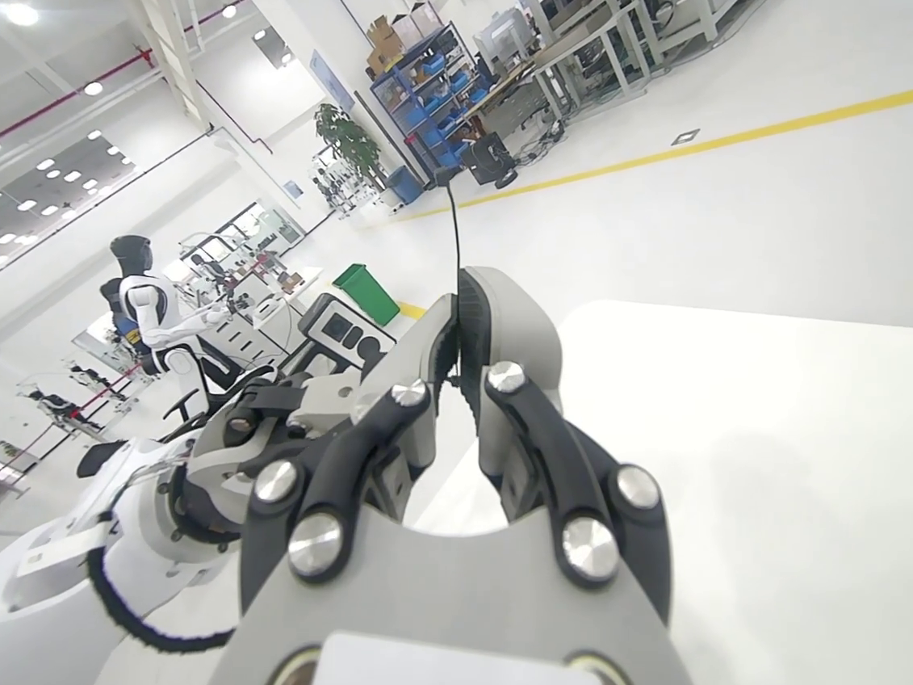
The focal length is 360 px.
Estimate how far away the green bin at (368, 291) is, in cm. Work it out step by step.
Real size ≈ 49.0 cm
Edges: (344, 270), (392, 318)
Apparent size = √((392 - 344)² + (318 - 270)²) = 68 px
Depth = focal length · real size / apparent size = 360 · 49.0 / 68 = 259.4 cm
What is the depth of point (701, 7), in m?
2.81
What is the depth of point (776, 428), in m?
0.29
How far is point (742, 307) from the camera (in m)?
1.14
